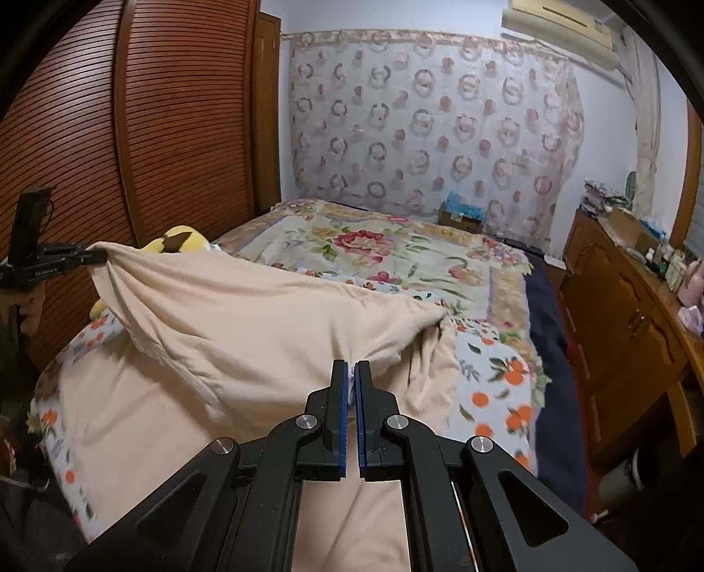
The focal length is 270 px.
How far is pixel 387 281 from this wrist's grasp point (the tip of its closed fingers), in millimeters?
840

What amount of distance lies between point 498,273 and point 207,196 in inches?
50.21

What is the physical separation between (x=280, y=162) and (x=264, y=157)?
3.191ft

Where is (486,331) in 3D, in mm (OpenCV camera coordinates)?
(392, 84, 724)

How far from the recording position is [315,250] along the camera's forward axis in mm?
1113

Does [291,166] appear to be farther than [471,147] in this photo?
Yes

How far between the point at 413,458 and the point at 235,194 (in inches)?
53.85

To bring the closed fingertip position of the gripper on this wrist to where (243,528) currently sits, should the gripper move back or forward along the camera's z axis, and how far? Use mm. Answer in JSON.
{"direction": "back", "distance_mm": 88}

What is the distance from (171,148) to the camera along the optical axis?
73.9 cm

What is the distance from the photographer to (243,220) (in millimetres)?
1288

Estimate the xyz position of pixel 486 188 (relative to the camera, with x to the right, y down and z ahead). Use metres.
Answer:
(0.961, -0.793, 1.656)

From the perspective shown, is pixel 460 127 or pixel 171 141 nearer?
pixel 171 141

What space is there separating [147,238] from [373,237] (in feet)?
3.097

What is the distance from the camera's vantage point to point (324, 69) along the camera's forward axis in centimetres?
152.8

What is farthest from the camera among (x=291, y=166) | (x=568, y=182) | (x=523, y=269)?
(x=291, y=166)

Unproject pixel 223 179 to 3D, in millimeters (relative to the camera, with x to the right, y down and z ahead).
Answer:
(-567, -551, 1065)

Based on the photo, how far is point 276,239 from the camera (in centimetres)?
114.9

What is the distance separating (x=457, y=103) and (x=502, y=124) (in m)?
0.333

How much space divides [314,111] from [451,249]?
1560 mm

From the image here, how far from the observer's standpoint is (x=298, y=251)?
43.41 inches

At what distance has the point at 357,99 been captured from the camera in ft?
5.299

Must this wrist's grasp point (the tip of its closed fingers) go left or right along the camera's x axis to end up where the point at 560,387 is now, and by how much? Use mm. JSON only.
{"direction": "right", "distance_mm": 594}

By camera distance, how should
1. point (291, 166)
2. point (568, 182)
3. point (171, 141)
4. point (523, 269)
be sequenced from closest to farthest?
1. point (171, 141)
2. point (523, 269)
3. point (568, 182)
4. point (291, 166)

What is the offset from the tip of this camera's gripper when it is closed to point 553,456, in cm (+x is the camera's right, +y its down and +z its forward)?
(47.5, 32.4, 31.0)

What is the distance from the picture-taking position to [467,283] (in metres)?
0.967

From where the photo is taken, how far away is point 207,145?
2.953ft

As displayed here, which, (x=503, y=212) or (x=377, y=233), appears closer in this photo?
(x=377, y=233)
